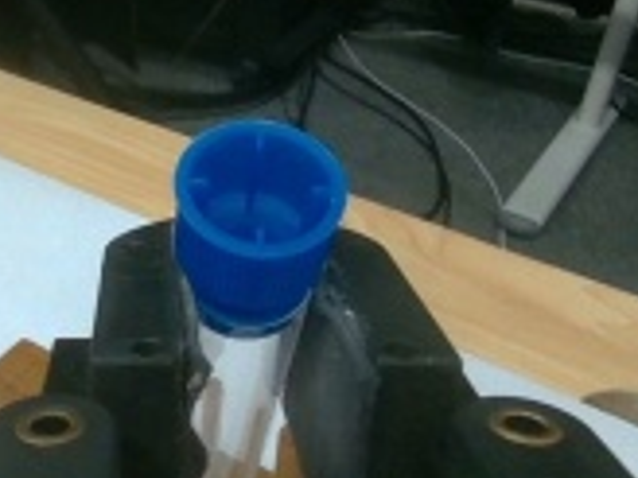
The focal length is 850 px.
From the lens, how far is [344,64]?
1.910 meters

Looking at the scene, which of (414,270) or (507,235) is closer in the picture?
(414,270)

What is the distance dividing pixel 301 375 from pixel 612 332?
33.4 centimetres

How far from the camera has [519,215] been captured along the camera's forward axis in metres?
1.473

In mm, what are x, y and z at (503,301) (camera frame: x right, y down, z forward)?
(82, 29, 411)

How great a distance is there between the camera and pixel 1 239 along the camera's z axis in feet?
1.242

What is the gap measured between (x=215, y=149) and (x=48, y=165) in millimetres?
416

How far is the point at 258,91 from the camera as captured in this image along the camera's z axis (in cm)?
175.4

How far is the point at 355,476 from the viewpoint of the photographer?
7.9 cm

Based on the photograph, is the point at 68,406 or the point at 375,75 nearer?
the point at 68,406

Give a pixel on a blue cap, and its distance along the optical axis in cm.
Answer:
(258, 227), 7.5 cm

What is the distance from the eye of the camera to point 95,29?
153.8 centimetres

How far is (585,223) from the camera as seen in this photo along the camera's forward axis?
1.514 m

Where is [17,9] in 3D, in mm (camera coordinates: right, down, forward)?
(-555, -426, 1494)

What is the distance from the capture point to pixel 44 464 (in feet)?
0.201

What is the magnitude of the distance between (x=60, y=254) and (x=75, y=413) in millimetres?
321

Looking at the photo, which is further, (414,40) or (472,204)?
(414,40)

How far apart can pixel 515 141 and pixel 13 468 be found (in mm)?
1709
